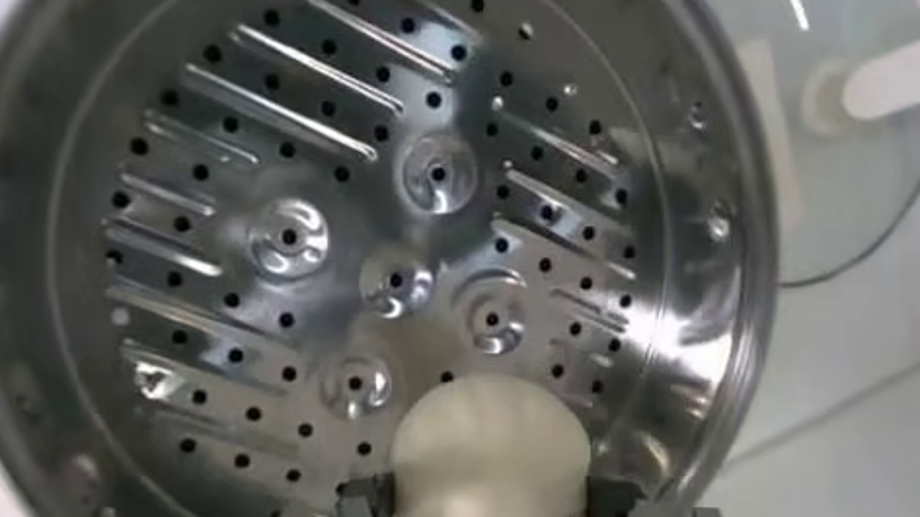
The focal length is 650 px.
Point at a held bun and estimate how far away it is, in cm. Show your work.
Position in the image: (484, 465)
Edges: (392, 460), (589, 460)
Apparent size = 589 - 392 = 197 px
True size ~ 7.3 cm
Depth = focal length * true size / apparent size = 650 * 7.3 / 197 = 24.1 cm
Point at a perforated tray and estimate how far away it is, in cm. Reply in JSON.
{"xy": [357, 270], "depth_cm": 29.0}
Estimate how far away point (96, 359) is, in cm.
26.8
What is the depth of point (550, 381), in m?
0.325
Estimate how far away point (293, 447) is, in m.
0.301
